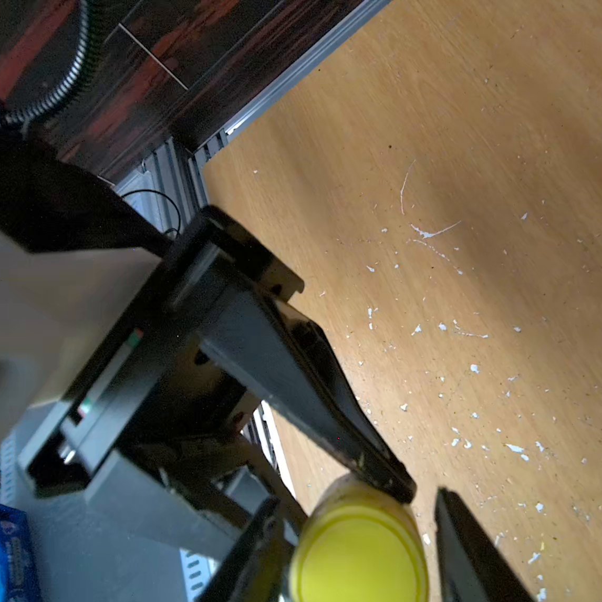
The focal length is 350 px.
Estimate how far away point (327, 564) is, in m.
0.081
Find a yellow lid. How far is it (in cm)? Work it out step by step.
Position in the image: (357, 574)
Edges: (291, 567), (425, 567)
Size in pixels = 425 - 291 = 134 px
True size ≈ 3.1 cm
Depth = focal length * true size / size in pixels = 350 * 3.1 / 134 = 8.1 cm
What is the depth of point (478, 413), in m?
0.332
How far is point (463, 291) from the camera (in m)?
0.361
